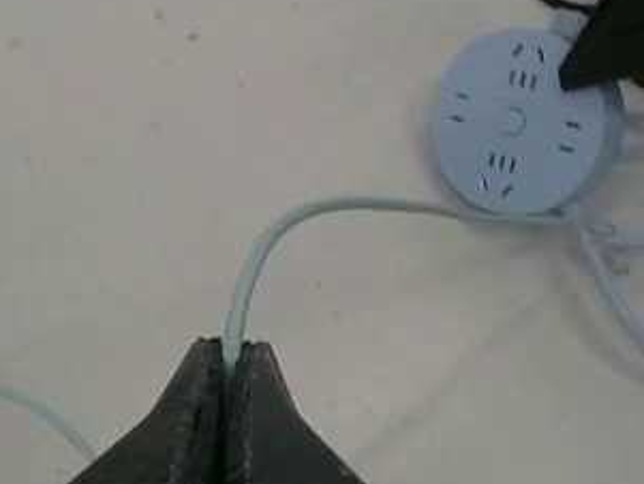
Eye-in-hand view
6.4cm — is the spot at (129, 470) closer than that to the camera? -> No.
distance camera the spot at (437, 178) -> 49.4cm.
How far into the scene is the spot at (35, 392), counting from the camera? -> 41.2cm.
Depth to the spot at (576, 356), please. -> 45.5cm.
